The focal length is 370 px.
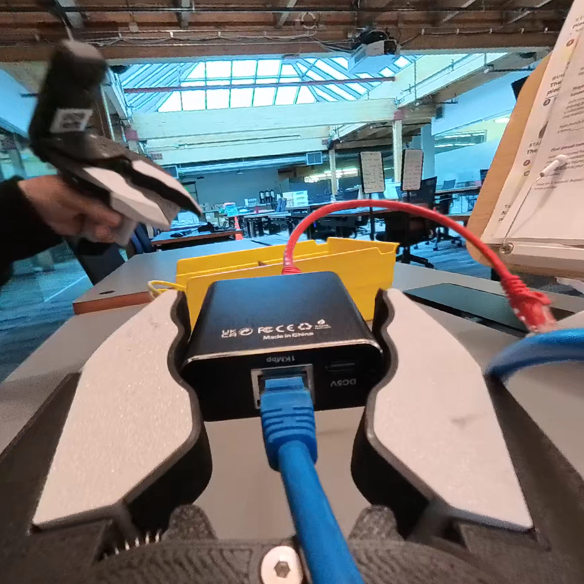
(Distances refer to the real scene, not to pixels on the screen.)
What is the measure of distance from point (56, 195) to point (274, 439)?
1.292 ft

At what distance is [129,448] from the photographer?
6.8cm

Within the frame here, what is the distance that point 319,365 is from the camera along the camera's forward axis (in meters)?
0.096

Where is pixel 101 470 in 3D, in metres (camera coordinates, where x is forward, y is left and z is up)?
(0.064, 0.035, -0.033)

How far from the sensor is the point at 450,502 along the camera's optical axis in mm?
61

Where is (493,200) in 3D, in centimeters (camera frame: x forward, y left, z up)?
(40.1, -21.4, 9.4)

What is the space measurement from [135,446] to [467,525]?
61mm

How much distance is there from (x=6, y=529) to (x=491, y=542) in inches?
3.01

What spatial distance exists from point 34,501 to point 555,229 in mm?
387

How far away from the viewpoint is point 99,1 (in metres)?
4.478

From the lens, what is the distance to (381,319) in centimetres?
11.5

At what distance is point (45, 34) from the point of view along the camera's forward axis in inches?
175.17

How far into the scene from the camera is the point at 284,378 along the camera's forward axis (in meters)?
0.095

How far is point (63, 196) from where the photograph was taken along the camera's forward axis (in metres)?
0.365

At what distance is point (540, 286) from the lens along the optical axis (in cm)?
237.8

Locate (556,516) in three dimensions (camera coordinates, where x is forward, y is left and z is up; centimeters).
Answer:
(5.9, -4.4, -3.7)
